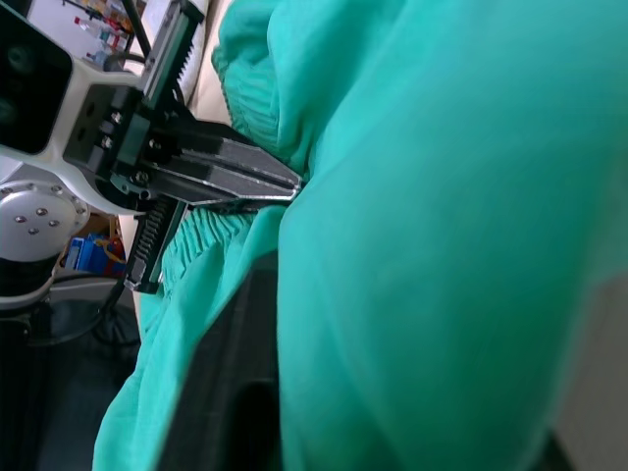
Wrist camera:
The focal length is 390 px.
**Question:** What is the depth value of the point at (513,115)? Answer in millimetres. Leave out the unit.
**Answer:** 84

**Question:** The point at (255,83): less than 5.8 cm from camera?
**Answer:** No

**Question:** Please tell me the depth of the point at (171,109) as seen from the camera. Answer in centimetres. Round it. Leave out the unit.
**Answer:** 14

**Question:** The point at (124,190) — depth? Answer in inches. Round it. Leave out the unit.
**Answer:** 6

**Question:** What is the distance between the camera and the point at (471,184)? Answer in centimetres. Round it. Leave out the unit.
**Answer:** 8

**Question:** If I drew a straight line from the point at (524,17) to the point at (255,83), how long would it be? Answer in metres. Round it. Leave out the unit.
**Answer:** 0.08

